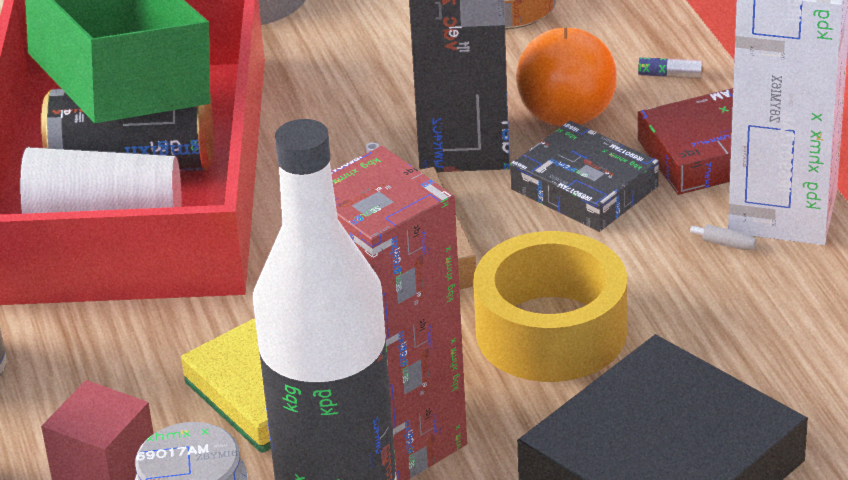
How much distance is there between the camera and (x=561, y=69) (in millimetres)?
1788

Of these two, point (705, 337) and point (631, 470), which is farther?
point (705, 337)

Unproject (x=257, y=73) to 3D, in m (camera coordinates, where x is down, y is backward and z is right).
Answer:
(-0.130, -1.858, -0.130)

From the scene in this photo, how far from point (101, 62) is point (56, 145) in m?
0.098

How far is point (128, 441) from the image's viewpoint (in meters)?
1.523

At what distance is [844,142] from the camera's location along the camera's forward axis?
78.87 inches

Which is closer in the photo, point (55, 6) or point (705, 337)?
point (705, 337)

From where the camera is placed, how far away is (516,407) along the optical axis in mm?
1585

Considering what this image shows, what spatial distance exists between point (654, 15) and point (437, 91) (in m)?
0.281

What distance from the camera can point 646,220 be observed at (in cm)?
173.8

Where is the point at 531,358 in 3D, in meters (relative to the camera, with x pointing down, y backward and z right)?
(0.080, -1.593, 0.072)

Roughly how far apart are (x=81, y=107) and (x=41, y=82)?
0.611 feet

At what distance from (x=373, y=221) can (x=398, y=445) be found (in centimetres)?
17.2

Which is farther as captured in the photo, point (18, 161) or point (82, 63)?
point (18, 161)

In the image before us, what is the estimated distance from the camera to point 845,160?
2010 mm

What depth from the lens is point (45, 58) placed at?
1798 mm

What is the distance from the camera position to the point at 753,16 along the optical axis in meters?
1.602
